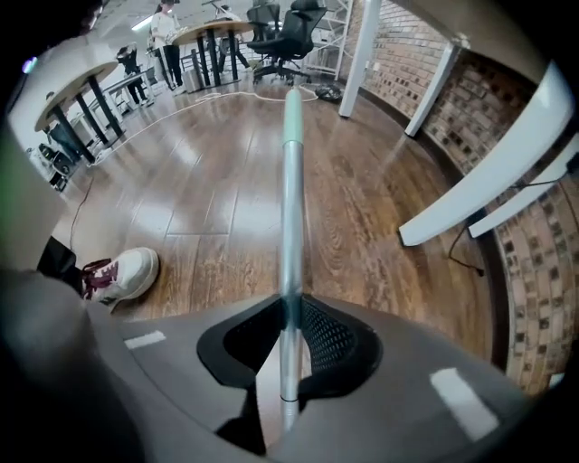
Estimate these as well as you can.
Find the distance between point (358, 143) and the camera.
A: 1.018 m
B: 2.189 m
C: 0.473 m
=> C
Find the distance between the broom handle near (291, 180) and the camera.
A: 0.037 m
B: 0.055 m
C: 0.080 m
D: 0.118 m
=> D
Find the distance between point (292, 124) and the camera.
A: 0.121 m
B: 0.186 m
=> A
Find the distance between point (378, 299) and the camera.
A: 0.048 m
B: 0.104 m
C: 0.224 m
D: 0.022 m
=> C
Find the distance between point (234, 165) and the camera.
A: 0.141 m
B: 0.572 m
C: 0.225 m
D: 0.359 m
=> D
